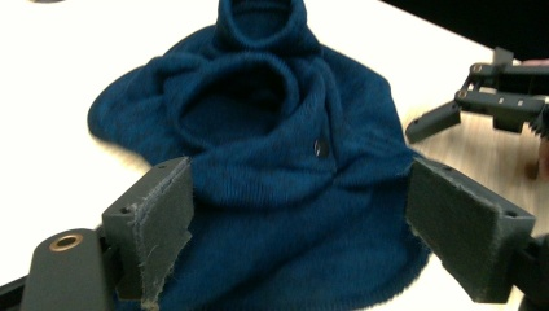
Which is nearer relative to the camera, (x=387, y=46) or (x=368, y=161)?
(x=368, y=161)

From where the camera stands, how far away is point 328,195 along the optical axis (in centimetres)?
17.7

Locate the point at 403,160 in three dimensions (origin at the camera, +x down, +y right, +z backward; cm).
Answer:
(0.3, 8.7, -19.0)

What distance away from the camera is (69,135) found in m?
0.19

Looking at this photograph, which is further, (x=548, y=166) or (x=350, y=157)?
(x=548, y=166)

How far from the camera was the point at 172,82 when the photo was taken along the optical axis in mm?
196

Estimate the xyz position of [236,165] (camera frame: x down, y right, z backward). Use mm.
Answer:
(6, -22, -164)

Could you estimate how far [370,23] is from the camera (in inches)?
13.10

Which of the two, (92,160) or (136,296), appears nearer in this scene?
(136,296)

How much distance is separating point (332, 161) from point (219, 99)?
88 mm

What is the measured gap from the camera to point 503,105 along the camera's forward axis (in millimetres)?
186

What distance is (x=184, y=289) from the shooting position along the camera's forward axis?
135mm

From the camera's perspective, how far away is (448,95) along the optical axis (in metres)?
0.28

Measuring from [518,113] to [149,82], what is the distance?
0.827 ft

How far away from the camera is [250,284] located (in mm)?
151

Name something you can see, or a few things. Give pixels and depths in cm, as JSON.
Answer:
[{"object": "single dark button", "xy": [320, 148], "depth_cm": 18.4}]

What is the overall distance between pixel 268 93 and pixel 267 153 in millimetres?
54

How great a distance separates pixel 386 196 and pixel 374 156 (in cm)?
2.8
